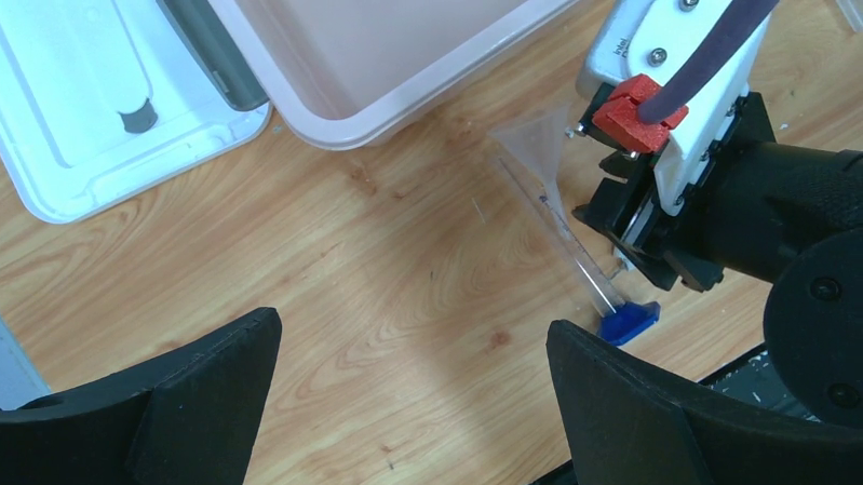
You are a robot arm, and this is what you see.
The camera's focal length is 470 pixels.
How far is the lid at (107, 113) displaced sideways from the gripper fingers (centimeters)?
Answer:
left by 25.4
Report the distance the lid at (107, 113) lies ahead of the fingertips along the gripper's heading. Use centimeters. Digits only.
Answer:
25.0
